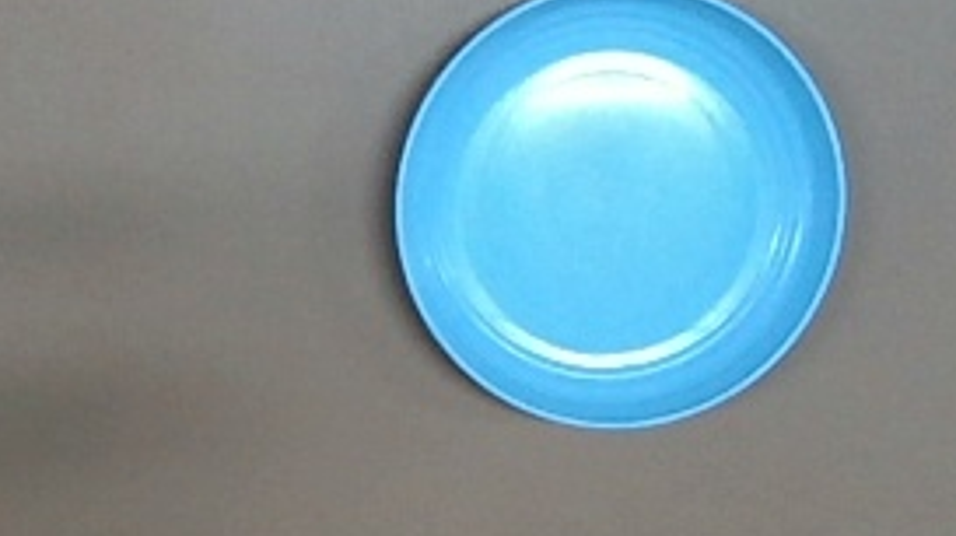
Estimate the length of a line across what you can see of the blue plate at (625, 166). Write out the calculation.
Real size ≈ 19.6 cm
Opposite edges: (397, 203), (845, 203)
Size in pixels = 845 - 397 = 448 px
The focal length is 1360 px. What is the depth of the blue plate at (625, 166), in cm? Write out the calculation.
Depth = focal length × real size / size in pixels = 1360 × 19.6 / 448 = 59.5 cm
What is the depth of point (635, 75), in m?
0.601
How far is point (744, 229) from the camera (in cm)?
60.9
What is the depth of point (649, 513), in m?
0.630
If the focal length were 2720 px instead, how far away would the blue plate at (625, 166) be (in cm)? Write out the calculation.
Depth = focal length × real size / size in pixels = 2720 × 19.6 / 448 = 119.0 cm
